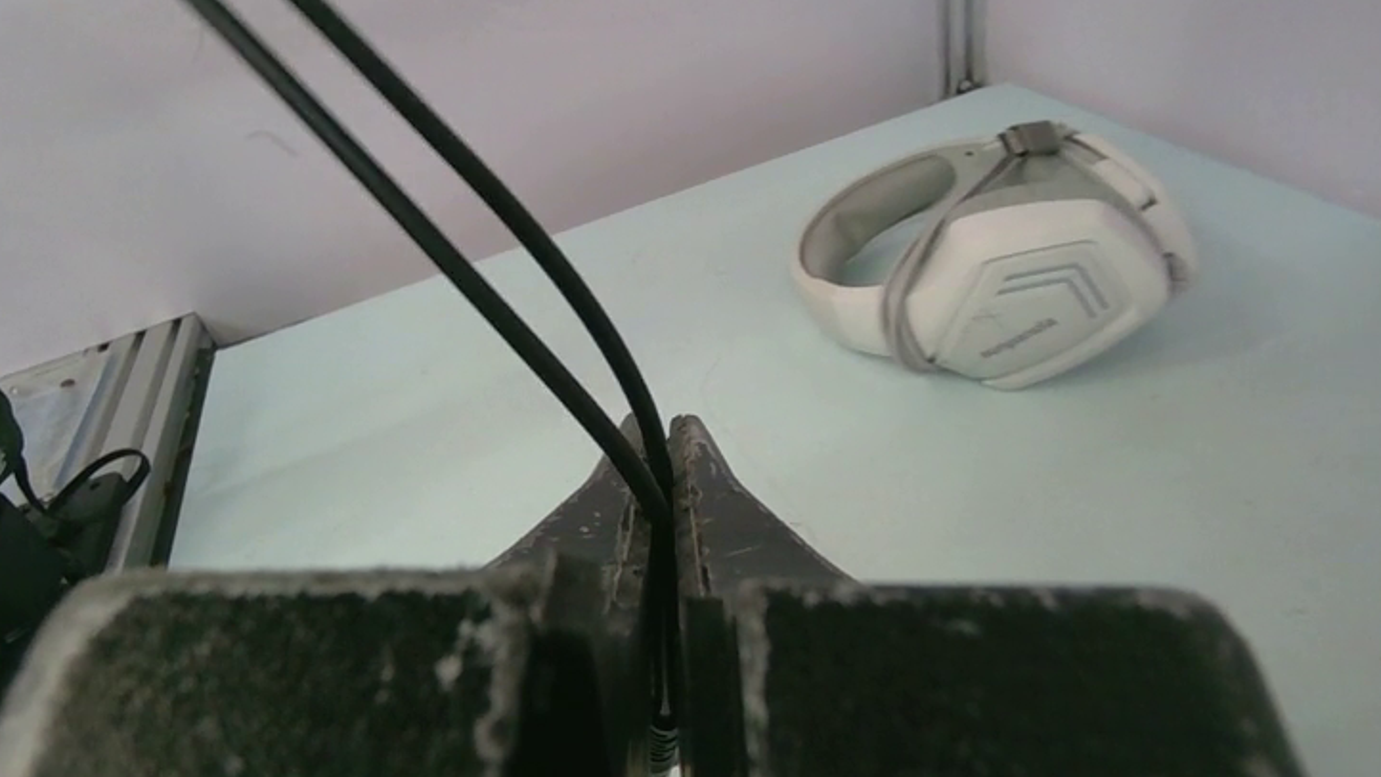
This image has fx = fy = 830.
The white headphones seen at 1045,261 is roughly 0.175 metres across.
